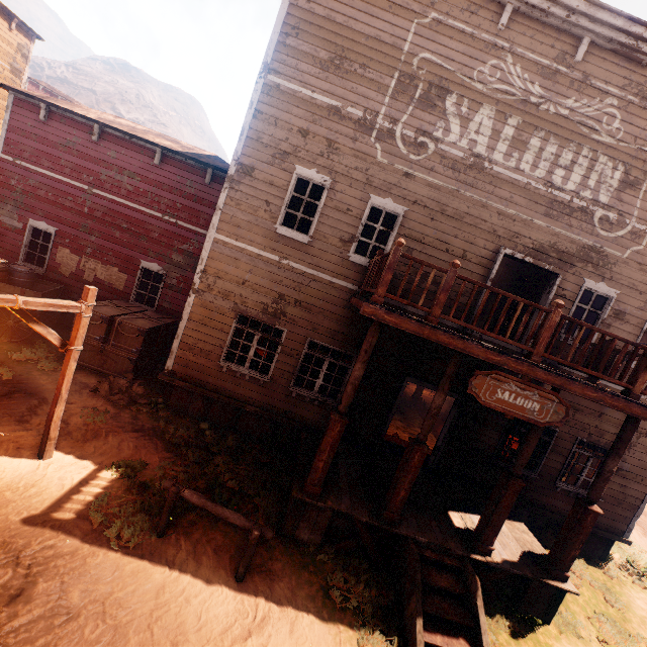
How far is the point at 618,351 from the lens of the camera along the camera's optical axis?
7199 millimetres

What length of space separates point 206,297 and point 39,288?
22.2 ft

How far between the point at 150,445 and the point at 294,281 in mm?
5180

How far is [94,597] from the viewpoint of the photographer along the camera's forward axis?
14.0 ft

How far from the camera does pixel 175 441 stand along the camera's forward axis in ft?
25.8

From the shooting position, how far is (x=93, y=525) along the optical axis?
5.18 metres

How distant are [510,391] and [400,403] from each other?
361 inches

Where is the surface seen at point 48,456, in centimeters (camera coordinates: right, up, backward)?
(-514, -248, -603)

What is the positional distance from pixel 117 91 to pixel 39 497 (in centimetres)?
9373

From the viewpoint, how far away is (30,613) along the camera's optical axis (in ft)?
12.7

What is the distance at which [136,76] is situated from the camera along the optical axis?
77.6 metres

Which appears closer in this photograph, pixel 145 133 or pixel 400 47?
pixel 400 47

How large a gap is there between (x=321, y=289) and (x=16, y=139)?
11.7 metres

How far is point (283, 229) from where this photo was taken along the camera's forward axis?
8211mm

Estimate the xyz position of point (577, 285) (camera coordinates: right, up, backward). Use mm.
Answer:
(6668, 994, -8484)

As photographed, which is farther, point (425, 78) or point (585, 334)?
point (585, 334)

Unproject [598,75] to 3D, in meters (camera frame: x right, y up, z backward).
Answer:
(6.65, 5.99, -7.81)

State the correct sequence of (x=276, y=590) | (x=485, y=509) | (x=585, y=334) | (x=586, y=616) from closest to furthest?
(x=276, y=590)
(x=485, y=509)
(x=586, y=616)
(x=585, y=334)

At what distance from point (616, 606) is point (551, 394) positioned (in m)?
6.98

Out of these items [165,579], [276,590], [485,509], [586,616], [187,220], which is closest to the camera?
[165,579]

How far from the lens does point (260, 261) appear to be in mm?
8422

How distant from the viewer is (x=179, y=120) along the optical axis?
255 feet

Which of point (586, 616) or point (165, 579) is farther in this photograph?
point (586, 616)
